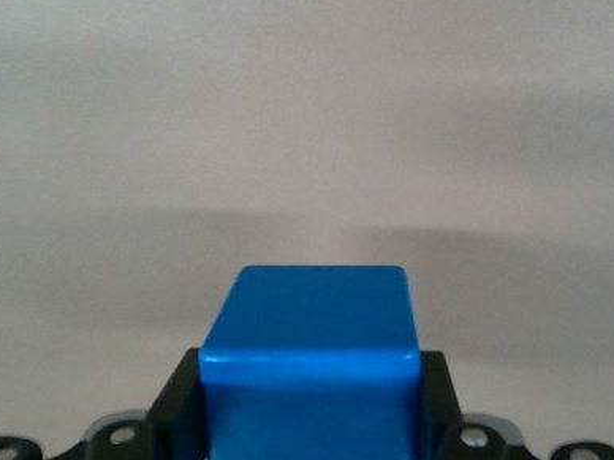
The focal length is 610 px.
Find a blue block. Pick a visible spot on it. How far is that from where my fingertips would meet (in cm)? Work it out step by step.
Where the fingertips would meet: at (319, 384), depth: about 16.4 cm
Blue block: at (309, 397), depth: about 13.3 cm
Ahead = object depth - fingertip depth = 13.3 - 16.4 = -3.1 cm
Right of the fingertips: about 0.0 cm
Down from the fingertips: about -0.8 cm
Straight-line distance = sqrt(ahead^2 + right^2 + down^2) = sqrt((-3.1)^2 + 0.0^2 + (-0.8)^2) = 3.2 cm
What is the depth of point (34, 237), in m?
0.266
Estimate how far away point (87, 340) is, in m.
0.276
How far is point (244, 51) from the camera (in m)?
0.248
